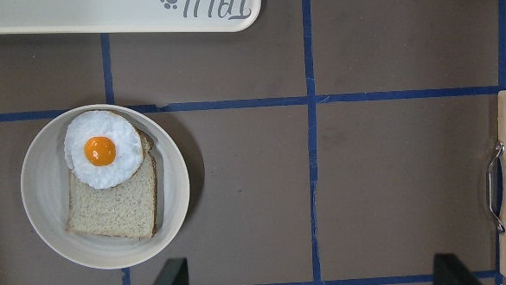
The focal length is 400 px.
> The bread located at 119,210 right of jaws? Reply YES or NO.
NO.
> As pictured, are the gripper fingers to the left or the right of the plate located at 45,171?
right
